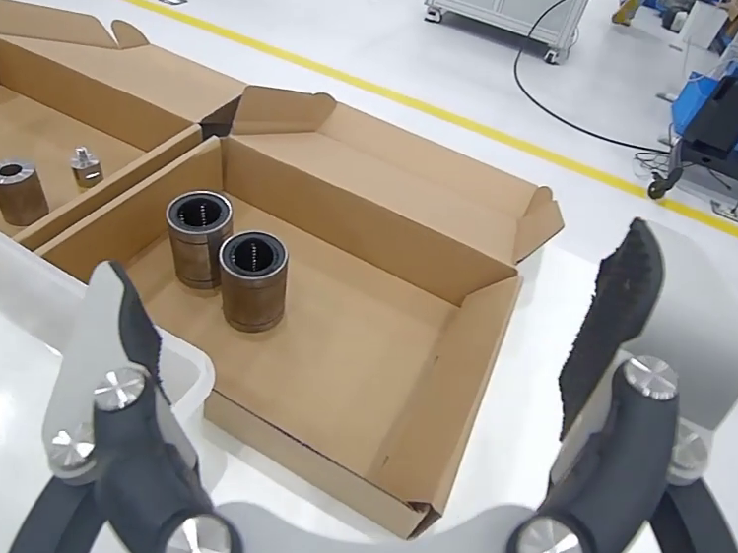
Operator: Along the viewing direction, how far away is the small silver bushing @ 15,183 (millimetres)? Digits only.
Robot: 403
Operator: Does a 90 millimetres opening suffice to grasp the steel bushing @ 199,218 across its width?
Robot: Yes.
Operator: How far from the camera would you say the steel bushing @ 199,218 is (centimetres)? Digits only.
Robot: 40.9
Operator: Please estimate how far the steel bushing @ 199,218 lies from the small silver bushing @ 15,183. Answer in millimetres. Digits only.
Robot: 165
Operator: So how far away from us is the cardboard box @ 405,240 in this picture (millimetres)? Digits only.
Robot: 457
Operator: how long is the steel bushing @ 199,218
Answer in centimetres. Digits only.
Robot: 8.5
